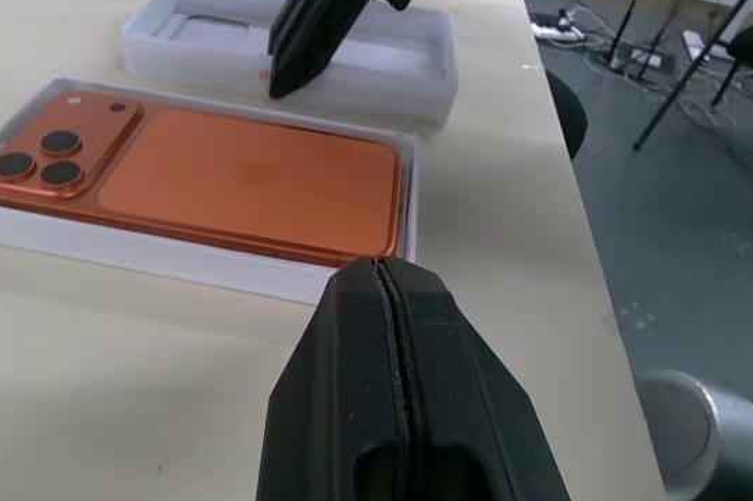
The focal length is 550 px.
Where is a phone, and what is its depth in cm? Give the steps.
Pixel: (153, 168)
Endpoints: (6, 143), (399, 211)
Size in pixels = sqrt((399 - 6)^2 + (211 - 143)^2) = 399 px
Actual size ≈ 15.7 cm
Depth = focal length * actual size / size in pixels = 550 * 15.7 / 399 = 21.6 cm
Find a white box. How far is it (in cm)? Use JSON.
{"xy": [209, 265], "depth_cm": 19.6}
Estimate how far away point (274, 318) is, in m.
0.192
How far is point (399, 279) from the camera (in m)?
0.082
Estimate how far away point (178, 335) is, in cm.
18.3
